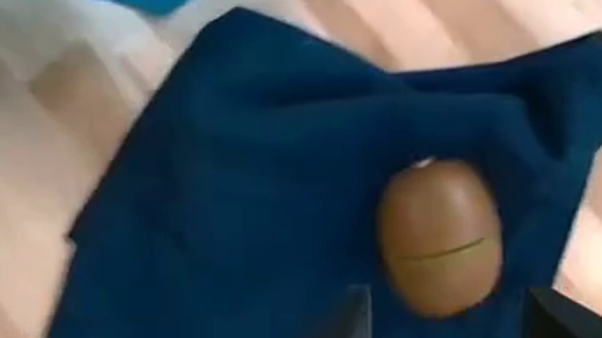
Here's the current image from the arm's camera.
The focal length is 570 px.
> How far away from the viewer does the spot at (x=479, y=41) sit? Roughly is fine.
268 mm
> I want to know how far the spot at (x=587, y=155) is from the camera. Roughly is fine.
230 mm
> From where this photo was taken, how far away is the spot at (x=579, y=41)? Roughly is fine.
246 mm
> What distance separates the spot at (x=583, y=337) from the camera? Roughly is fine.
73 mm
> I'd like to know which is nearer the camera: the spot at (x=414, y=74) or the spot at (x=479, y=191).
the spot at (x=479, y=191)
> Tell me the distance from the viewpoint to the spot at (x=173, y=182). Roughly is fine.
270 mm
